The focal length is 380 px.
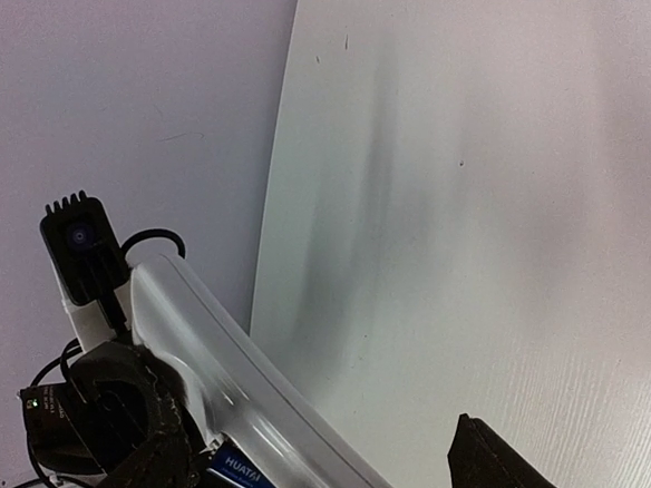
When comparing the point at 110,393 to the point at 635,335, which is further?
the point at 635,335

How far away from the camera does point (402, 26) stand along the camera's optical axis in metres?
0.388

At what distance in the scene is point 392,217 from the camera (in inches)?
15.09

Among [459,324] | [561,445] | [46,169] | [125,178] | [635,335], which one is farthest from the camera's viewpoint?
[125,178]

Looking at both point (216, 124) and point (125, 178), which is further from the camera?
point (216, 124)

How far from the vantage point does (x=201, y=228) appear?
57.2cm

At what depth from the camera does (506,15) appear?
11.27 inches

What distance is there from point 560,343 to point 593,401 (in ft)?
0.170

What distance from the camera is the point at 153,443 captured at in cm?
7.7

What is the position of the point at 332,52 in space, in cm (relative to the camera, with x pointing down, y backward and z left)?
(-26.5, -48.7, -1.0)

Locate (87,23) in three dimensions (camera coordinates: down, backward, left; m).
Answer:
(-0.326, -0.424, 0.347)

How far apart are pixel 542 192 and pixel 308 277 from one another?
306 mm

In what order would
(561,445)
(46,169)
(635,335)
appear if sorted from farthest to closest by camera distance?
(46,169)
(561,445)
(635,335)

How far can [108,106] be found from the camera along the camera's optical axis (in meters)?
0.465

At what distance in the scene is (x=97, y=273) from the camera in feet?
0.558

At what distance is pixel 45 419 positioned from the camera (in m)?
0.182

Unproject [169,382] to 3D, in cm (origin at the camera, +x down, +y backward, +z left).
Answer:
(4.2, -10.4, 4.7)

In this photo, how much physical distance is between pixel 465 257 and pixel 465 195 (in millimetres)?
55

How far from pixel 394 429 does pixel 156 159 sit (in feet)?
1.562

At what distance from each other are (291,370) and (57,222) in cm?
40.0

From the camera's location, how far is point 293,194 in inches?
20.84

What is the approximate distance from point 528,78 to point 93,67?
54.4 cm

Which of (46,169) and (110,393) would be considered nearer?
(110,393)
